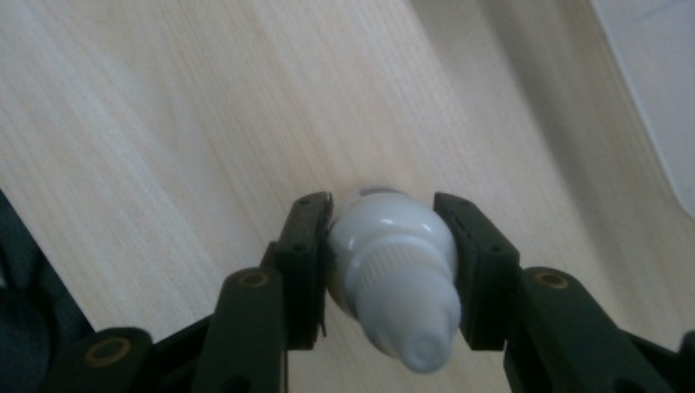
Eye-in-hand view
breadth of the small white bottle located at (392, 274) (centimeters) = 2.7
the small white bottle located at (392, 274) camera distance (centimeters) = 6.8
